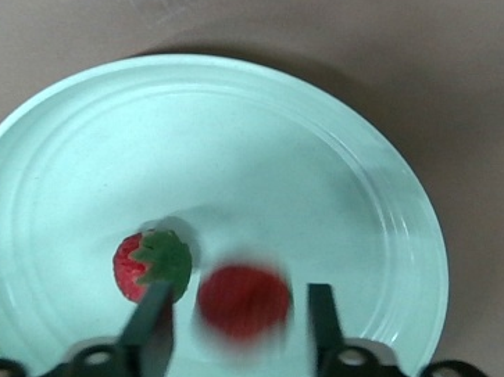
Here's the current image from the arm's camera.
Does the red strawberry @ (242, 298) fit in 0.58 inches of space side to side? (Y/N)
N
Estimate the distance from the camera to the plate. [inches] Digits only.
8.4
Estimate depth: the red strawberry @ (242, 298). [inches] Digits only.
7.3
